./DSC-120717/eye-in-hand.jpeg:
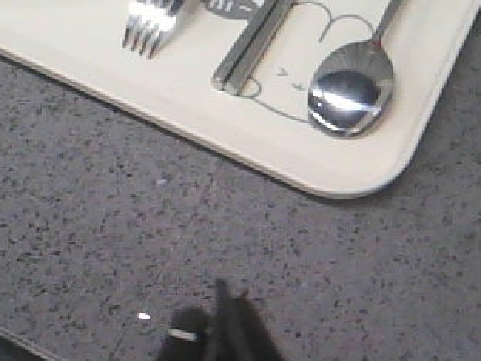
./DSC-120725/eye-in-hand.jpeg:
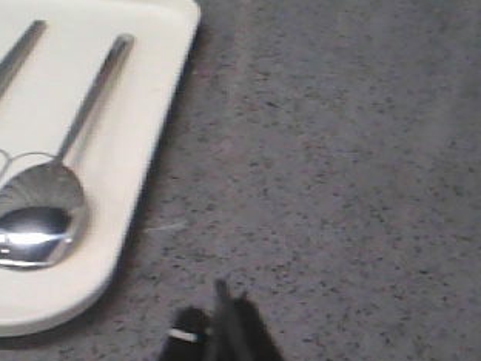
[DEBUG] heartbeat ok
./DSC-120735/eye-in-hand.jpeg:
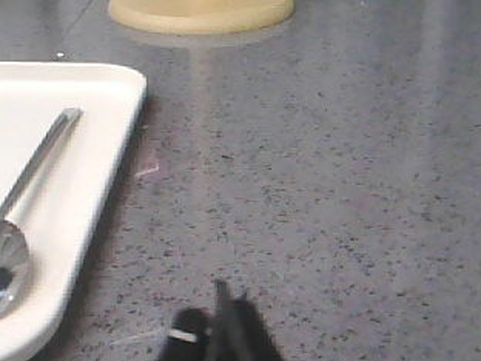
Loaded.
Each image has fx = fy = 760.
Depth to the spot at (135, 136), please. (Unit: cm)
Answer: 39
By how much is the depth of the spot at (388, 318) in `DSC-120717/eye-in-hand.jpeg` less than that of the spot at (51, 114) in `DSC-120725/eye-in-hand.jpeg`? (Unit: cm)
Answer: 5
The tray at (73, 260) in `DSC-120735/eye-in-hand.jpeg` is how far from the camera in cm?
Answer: 26
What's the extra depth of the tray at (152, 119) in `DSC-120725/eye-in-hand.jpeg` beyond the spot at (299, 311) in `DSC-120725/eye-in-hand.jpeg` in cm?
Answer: 9
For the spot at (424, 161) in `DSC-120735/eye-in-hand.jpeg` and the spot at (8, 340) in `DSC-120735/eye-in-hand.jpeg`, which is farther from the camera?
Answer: spot at (424, 161) in `DSC-120735/eye-in-hand.jpeg`
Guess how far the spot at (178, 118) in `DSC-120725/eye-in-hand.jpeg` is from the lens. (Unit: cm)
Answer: 36
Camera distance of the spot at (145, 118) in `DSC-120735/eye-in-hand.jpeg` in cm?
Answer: 41
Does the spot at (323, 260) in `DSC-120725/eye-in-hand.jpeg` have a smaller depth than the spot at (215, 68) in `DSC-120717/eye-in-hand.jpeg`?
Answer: Yes
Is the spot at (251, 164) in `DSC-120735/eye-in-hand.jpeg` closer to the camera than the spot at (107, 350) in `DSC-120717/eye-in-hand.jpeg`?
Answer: No
